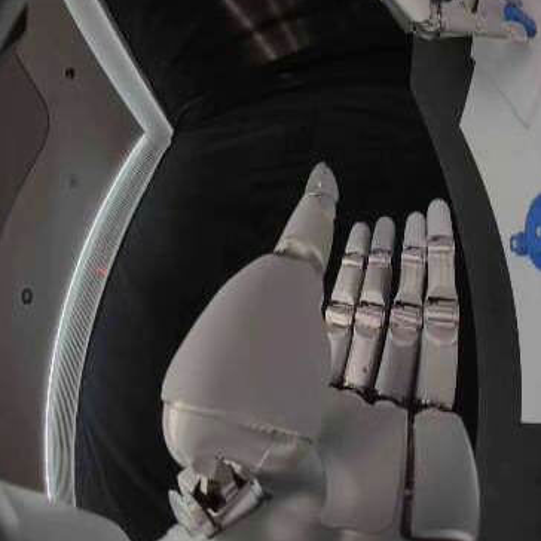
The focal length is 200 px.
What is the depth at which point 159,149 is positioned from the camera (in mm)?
1564

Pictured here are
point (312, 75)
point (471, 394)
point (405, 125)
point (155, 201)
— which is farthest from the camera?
point (155, 201)

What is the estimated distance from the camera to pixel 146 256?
1156 millimetres

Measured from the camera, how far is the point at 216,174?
3.515 feet

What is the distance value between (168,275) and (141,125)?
1239mm

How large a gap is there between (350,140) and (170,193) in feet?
3.719

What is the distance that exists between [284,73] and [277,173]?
0.589 m

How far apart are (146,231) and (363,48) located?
1558 millimetres

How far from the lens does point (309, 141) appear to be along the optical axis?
841 millimetres

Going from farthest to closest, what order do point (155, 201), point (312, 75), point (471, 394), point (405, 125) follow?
point (155, 201) > point (312, 75) > point (405, 125) > point (471, 394)

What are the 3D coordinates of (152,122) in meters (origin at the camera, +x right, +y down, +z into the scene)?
(-1.061, -1.011, 1.454)

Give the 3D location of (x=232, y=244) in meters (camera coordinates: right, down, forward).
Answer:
(-0.160, -0.087, 0.845)

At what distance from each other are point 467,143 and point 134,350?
1.408m

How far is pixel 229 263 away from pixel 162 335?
1.449 feet

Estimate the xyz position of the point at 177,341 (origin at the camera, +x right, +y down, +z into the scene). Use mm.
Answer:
(-404, 239, 816)

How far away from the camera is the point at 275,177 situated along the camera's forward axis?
0.858m

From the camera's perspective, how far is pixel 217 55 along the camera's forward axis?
1009 millimetres

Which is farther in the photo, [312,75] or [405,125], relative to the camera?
[312,75]

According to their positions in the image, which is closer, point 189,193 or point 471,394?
point 471,394

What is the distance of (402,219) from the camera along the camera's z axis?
0.553 m

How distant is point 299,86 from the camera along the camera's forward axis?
1001 millimetres

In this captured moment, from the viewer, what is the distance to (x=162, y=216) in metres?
1.213

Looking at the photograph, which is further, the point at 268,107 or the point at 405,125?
the point at 268,107
